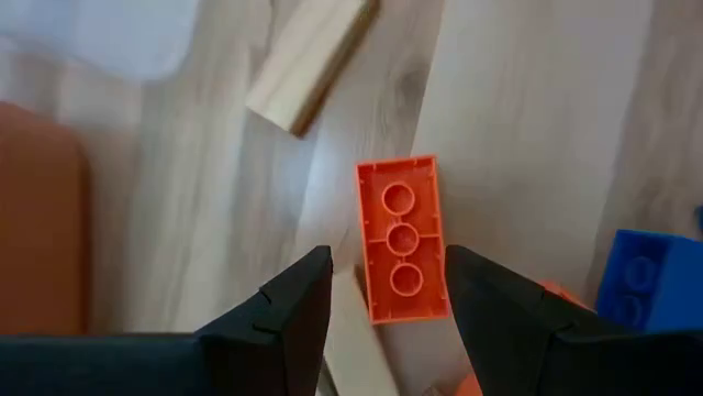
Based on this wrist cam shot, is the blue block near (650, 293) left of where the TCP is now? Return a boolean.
false
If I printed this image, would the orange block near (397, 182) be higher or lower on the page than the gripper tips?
The orange block near (397, 182) is higher in the image.
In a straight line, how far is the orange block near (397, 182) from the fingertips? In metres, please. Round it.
The fingertips are 0.04 metres from the orange block near (397, 182).
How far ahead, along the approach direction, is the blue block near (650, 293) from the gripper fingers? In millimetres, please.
13 millimetres more.
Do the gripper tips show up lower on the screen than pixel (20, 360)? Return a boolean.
False.
